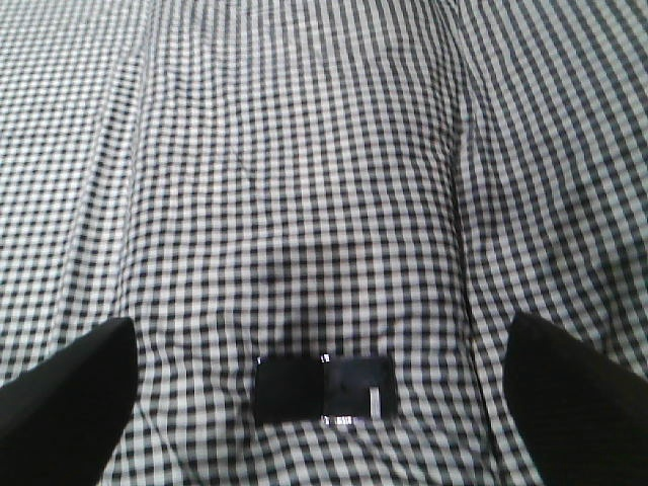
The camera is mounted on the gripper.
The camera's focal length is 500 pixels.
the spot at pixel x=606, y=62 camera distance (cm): 71
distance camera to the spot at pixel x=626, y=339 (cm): 61
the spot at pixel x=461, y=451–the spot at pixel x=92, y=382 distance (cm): 53
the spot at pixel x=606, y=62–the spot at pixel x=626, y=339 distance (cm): 38
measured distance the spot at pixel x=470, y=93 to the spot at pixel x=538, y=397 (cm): 77
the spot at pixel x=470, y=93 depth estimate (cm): 82
